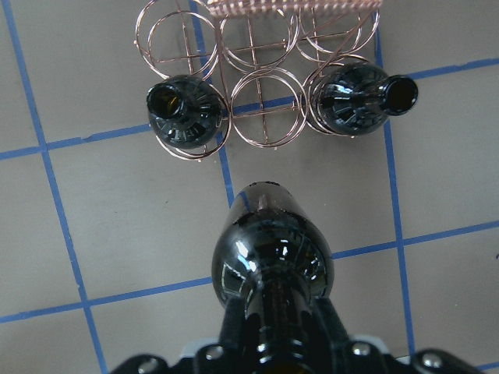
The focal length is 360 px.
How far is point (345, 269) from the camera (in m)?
0.55
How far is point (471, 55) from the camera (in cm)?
50.4
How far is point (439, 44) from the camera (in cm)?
50.1
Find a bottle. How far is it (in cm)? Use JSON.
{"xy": [184, 105], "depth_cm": 25.8}
